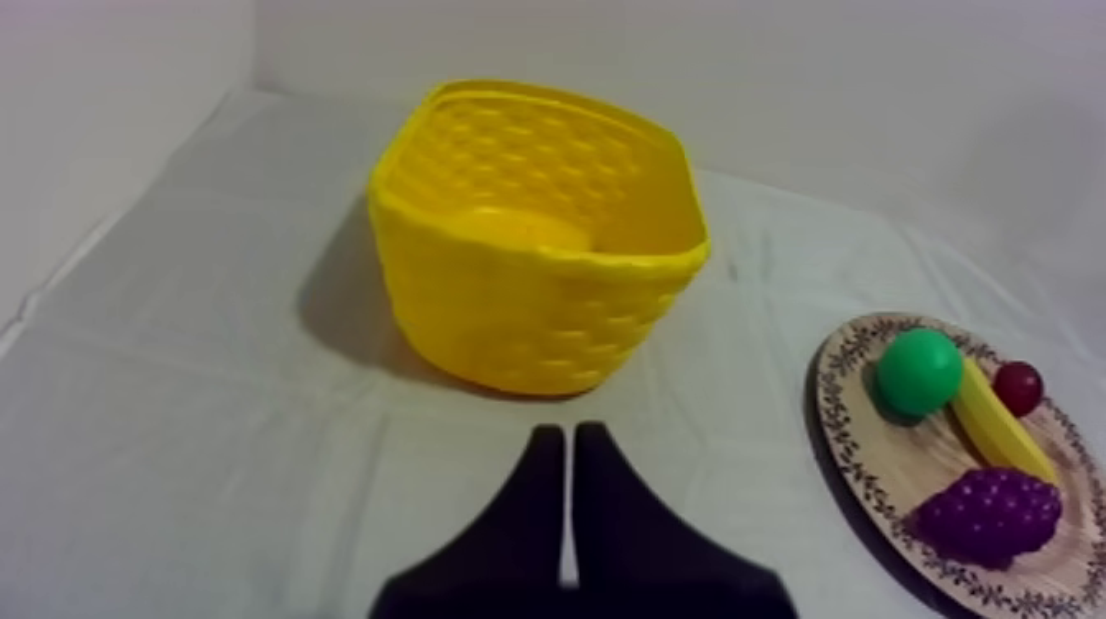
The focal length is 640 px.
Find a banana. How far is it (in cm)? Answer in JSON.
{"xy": [1001, 432], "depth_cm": 39.4}
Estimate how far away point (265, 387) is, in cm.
34.6
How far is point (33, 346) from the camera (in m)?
0.319
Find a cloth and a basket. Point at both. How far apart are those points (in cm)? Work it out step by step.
Cloth: at (198, 412), depth ~ 32.1 cm
Basket: at (525, 313), depth ~ 32.8 cm
Difference in the image plane ~ 19.7 cm
Depth difference = 32.8 - 32.1 = 0.7 cm
Total distance = sqrt(difference in the image plane**2 + depth difference**2) = sqrt(19.7**2 + 0.7**2) = 19.7 cm
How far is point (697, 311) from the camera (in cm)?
48.8
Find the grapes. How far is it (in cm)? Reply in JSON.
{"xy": [986, 516], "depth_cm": 31.2}
